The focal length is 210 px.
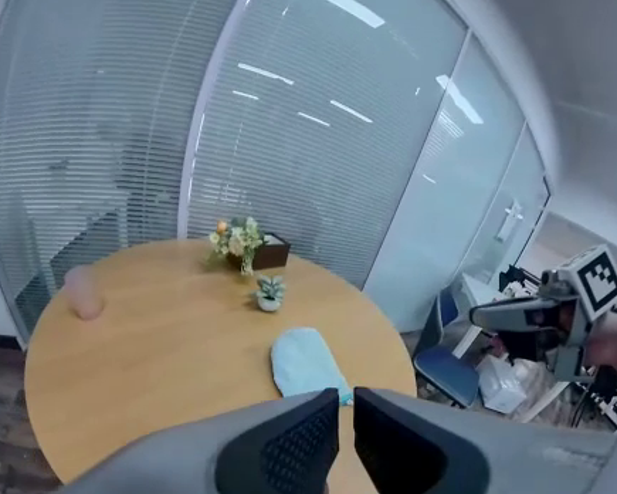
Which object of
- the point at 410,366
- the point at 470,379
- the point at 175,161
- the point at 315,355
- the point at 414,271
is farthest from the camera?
the point at 414,271

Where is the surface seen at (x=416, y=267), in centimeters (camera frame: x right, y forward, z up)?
(88.1, 160.6, -15.1)

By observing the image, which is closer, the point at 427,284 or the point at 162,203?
the point at 162,203

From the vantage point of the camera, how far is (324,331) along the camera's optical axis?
56.6cm

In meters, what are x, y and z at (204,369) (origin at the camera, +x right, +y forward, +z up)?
(-0.211, 0.364, -0.227)

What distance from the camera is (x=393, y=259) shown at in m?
1.47

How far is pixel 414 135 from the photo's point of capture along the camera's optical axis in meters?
1.11

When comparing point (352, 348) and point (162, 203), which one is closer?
point (352, 348)

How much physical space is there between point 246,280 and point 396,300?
55.50 inches

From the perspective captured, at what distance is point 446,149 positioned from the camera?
1.23 meters

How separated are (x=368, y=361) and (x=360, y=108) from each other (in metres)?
1.10

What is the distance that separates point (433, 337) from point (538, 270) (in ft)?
15.80

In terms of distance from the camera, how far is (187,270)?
0.68 m

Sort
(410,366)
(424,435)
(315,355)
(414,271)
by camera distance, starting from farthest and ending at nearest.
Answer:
(414,271)
(410,366)
(315,355)
(424,435)

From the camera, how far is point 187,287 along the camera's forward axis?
0.60m

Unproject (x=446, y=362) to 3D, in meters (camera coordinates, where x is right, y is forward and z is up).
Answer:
(0.845, 1.024, -0.709)

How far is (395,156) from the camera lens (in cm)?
113.4

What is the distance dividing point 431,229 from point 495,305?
1498mm

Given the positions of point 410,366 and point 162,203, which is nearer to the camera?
point 410,366

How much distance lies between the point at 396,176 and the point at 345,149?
373 mm

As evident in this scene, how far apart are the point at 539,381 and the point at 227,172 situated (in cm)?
378.7

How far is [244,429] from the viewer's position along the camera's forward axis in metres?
0.06

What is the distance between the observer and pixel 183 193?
2.839ft
